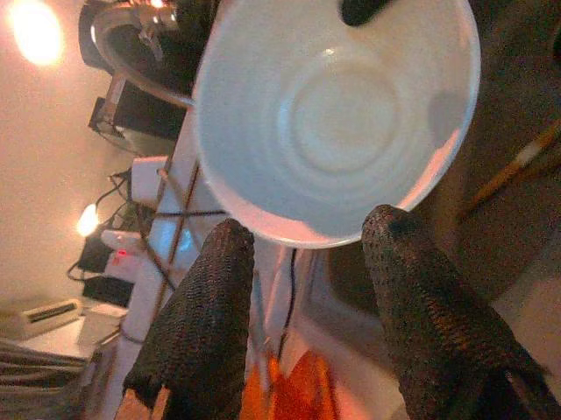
Which is nearer to the camera, would you say: the bowl @ (332, 123) or pixel (226, 403)?
=> Pixel (226, 403).
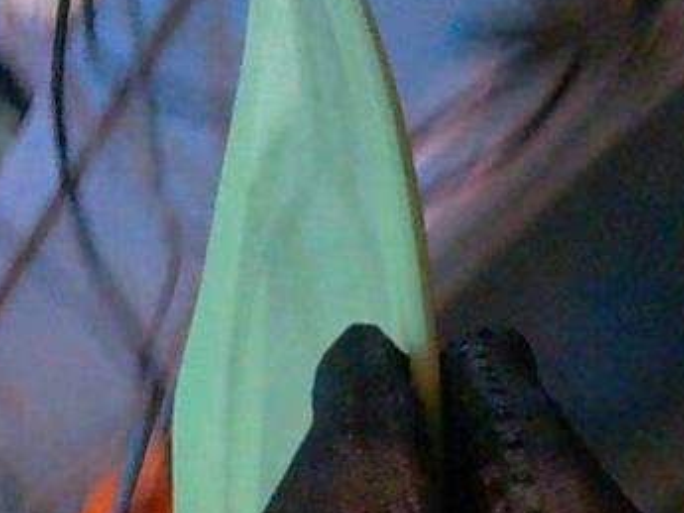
Which is nearer to the camera, would you say: pixel (80, 86) or pixel (308, 222)?
=> Pixel (308, 222).
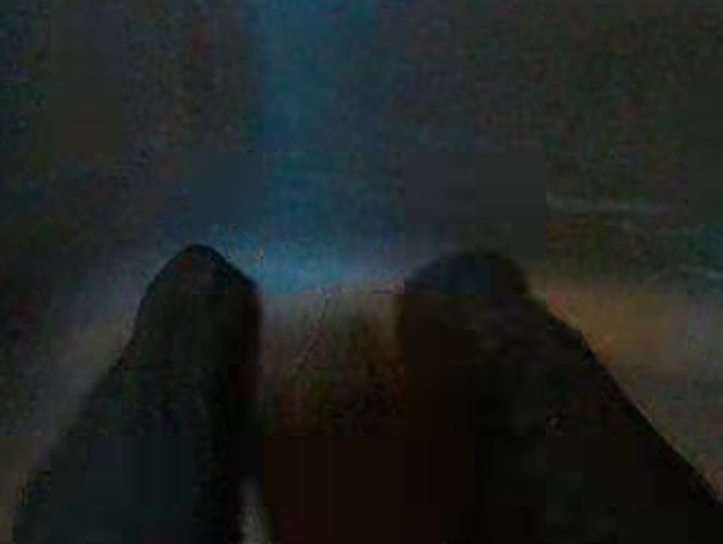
Which is nearer to the camera, would you say: pixel (7, 40) or pixel (682, 36)?
=> Pixel (7, 40).
